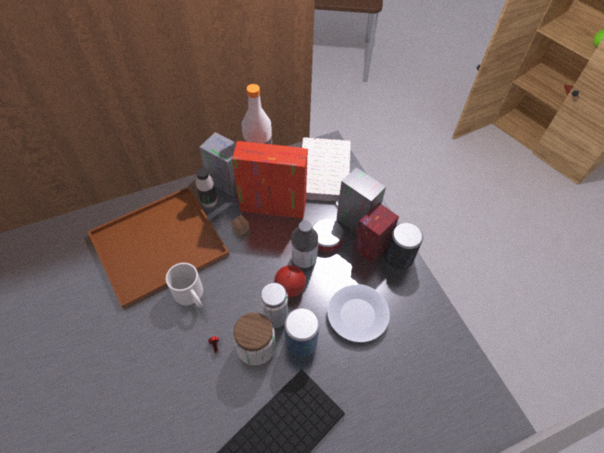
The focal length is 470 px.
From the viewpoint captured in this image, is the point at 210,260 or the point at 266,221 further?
the point at 266,221

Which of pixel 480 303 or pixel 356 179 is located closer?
pixel 356 179

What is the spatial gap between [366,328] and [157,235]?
589 mm

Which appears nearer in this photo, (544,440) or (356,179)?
(544,440)

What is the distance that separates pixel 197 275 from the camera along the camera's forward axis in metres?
1.080

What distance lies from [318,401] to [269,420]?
0.109m

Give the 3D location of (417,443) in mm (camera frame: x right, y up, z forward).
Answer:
(238, -446, 962)

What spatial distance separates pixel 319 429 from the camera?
95.8 cm

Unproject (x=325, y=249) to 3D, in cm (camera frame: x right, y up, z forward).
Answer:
(5.9, -5.9, 119.9)

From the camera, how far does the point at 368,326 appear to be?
1098mm

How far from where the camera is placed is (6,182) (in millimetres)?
1389

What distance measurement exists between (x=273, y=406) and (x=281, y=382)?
59 millimetres

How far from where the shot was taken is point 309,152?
4.474ft

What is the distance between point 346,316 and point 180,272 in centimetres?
41.0

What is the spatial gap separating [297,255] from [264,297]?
16.7 centimetres

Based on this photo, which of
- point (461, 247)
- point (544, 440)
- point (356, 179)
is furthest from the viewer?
point (461, 247)

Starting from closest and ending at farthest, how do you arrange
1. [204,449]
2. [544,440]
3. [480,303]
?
[544,440]
[204,449]
[480,303]

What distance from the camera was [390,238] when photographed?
1.136 metres

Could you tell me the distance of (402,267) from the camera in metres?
1.175

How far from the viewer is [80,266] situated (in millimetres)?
1180

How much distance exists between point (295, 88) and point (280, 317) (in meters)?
0.840

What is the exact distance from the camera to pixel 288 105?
1.609m

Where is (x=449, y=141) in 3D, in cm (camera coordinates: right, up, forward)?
(78.3, 45.1, 248.4)
